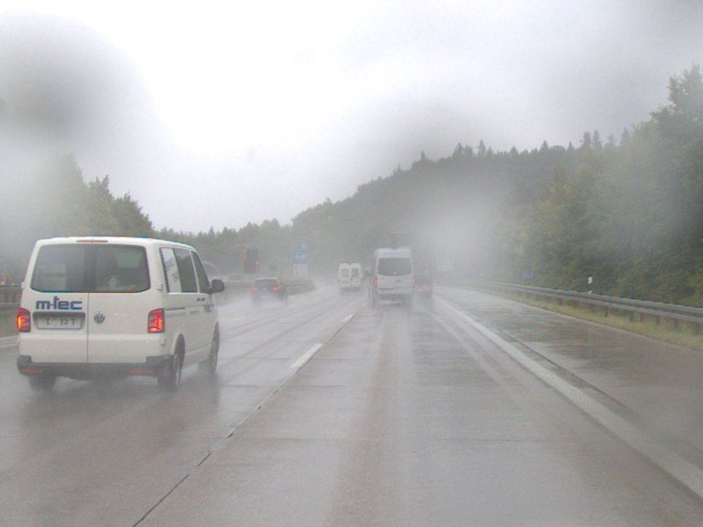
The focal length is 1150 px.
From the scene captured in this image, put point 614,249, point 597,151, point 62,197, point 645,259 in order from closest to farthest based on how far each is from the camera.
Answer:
point 62,197 → point 645,259 → point 614,249 → point 597,151

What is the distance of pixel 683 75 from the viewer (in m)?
43.8

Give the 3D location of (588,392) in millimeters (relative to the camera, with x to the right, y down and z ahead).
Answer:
(3005, 1568, 14437)

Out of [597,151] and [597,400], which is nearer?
[597,400]

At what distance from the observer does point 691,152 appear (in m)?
40.4

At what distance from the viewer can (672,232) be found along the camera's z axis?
4490 cm

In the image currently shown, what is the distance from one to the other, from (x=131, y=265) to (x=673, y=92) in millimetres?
35323

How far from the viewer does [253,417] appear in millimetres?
11708

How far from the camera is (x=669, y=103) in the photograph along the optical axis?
148 ft

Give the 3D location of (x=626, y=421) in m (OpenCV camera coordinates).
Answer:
(2.83, 1.55, 11.69)

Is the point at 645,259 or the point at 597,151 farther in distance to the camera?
the point at 597,151

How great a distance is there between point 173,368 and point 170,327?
1.25m

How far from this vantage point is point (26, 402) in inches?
504

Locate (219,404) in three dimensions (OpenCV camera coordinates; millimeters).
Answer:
(-1476, 1507, 12985)

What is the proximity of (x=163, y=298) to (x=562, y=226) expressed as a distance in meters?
58.3

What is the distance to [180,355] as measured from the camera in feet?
48.1

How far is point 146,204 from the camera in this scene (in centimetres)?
1309

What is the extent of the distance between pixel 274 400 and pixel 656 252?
1456 inches

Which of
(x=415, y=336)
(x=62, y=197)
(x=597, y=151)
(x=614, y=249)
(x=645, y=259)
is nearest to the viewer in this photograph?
(x=62, y=197)

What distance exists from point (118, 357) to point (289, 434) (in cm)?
297

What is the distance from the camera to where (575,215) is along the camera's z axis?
215 ft

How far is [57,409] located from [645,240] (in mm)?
42167

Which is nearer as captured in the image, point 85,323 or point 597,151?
point 85,323
